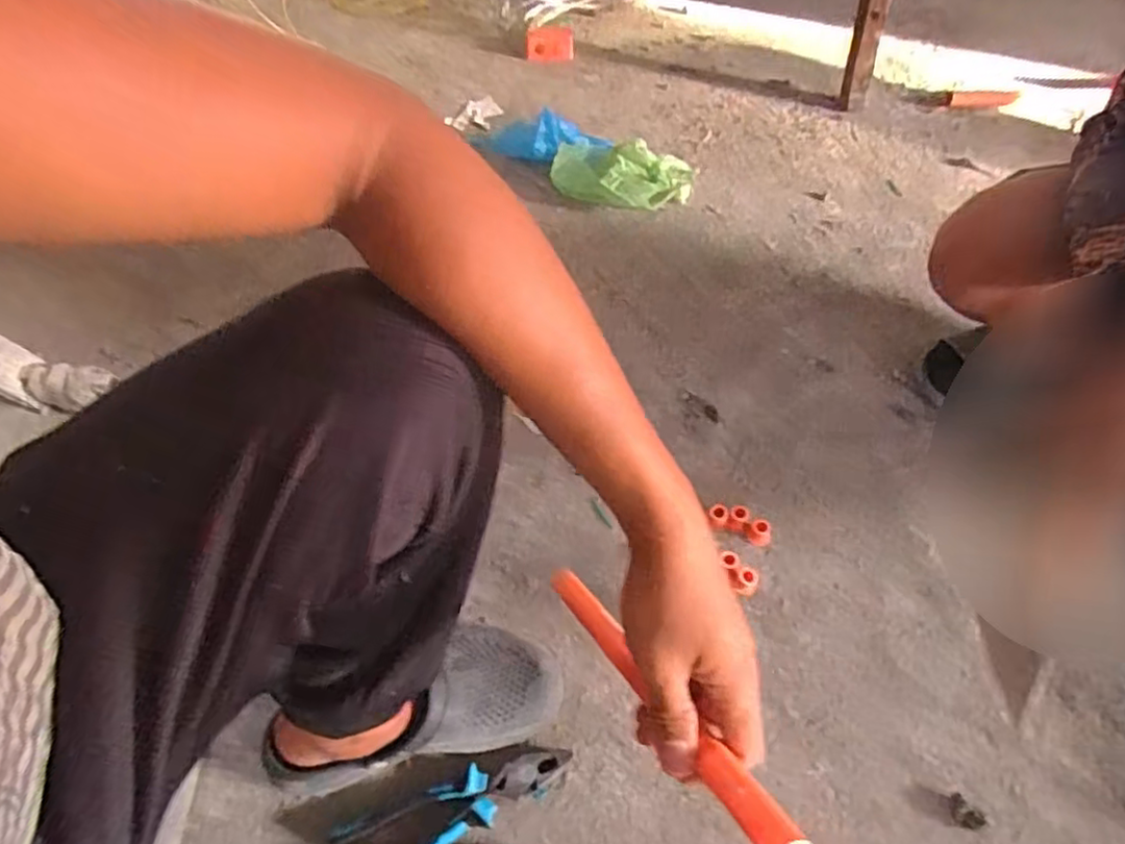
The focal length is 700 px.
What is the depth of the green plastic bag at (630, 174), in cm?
122.4
